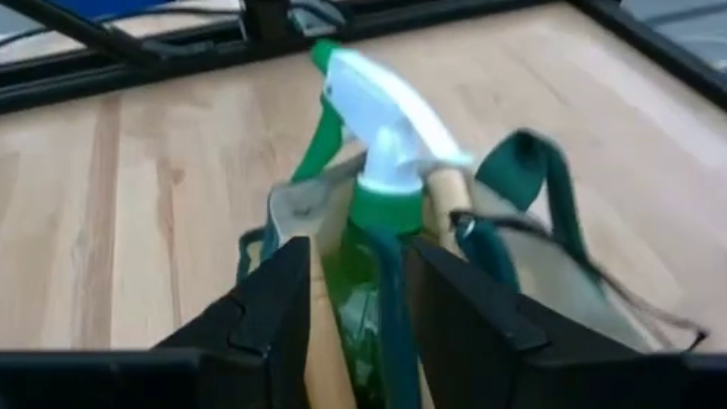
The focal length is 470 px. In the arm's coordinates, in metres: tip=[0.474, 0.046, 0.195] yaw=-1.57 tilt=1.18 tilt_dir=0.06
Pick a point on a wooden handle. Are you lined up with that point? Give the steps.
Wooden handle: at (330, 396)
Where the gripper would land, going straight down: (368, 400)
Offset right in the image: about -0.013 m
Offset up in the image: about -0.002 m
Image right, in the arm's axes = (cos(yaw), sin(yaw)) = (cos(-1.57), sin(-1.57)) = (0.001, -1.000)
Image up, in the arm's axes = (-sin(yaw), cos(yaw)) = (1.000, 0.001)
Move = offset right * image right + offset up * image up = -0.013 * (0.001, -1.000) + (-0.002) * (1.000, 0.001) = (-0.002, 0.013) m
New position = tip + move = (0.474, 0.046) + (-0.002, 0.013) = (0.472, 0.059) m
Length of the move = sqrt((-0.002)^2 + 0.013^2) = 0.013 m
Lined up (within 0.02 m)? 0.013 < 0.02, so yes
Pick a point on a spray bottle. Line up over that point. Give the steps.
Spray bottle: at (372, 105)
Where the gripper would land, going straight down: (368, 400)
Offset right in the image: about 0.011 m
Offset up in the image: about 0.092 m
Image right, in the arm's axes = (cos(yaw), sin(yaw)) = (cos(-1.57), sin(-1.57)) = (0.001, -1.000)
Image up, in the arm's axes = (-sin(yaw), cos(yaw)) = (1.000, 0.001)
Move = offset right * image right + offset up * image up = 0.011 * (0.001, -1.000) + 0.092 * (1.000, 0.001) = (0.092, -0.011) m
New position = tip + move = (0.474, 0.046) + (0.092, -0.011) = (0.566, 0.035) m
Length of the move = sqrt(0.092^2 + (-0.011)^2) = 0.093 m
Lined up to begin with (within 0.02 m)? 0.093 >= 0.02, so no
